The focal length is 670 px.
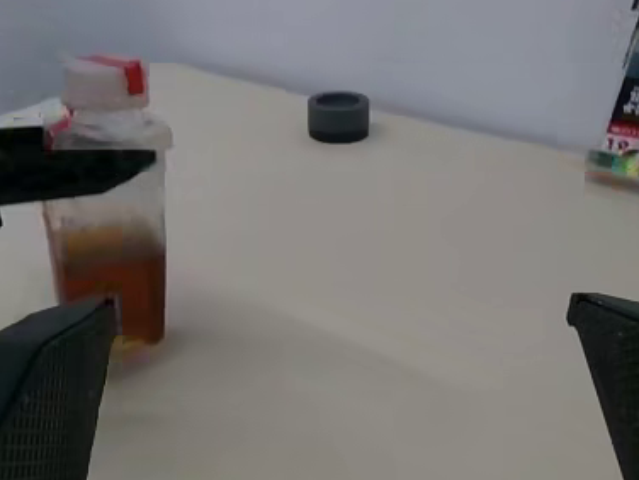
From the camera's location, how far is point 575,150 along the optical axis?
0.65 metres

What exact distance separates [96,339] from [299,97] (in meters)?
0.71

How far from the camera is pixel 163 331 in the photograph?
1.211ft

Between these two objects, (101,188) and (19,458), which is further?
(101,188)

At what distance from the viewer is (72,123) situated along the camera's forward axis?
0.29 metres

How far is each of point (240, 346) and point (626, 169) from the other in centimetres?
34.9

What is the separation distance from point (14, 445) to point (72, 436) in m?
0.01

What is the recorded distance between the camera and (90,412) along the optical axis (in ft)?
0.28

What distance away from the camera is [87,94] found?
0.29 meters

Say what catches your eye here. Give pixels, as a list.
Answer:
- drink (107, 290)

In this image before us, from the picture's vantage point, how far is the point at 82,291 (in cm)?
33.2

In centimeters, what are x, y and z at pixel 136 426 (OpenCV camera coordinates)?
(-9.4, 9.6, 33.5)

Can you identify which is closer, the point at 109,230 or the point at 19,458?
the point at 19,458

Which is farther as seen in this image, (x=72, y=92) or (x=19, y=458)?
(x=72, y=92)

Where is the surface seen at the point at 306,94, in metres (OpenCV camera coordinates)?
(-0.016, -0.171, 0.793)

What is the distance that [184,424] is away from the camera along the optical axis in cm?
33.7

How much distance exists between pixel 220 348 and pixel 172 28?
57.8cm

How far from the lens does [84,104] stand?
0.946 ft
